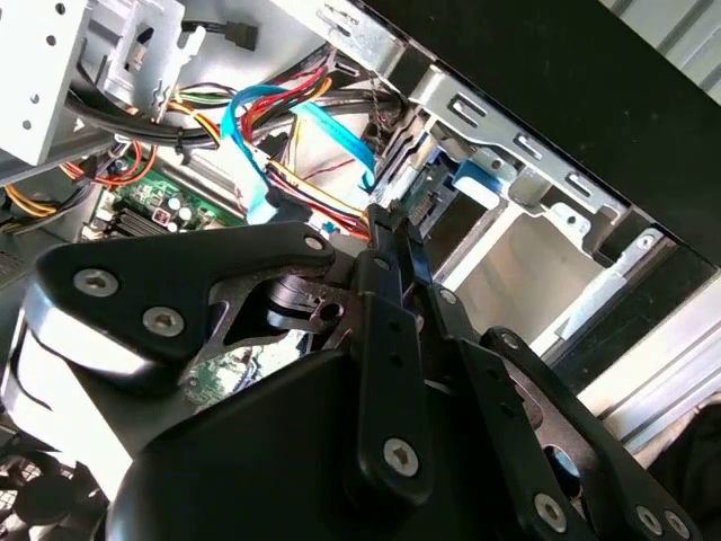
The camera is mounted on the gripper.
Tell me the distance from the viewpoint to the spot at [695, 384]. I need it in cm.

39.4 centimeters

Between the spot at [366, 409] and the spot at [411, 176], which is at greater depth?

the spot at [411, 176]

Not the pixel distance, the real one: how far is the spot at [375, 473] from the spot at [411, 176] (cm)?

12.8 centimeters

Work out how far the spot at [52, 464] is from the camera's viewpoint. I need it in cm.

33.5 centimeters

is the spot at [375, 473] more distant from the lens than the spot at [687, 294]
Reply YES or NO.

NO

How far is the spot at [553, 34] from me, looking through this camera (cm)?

12.4 centimeters

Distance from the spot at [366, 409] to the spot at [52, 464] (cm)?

37.7 centimeters

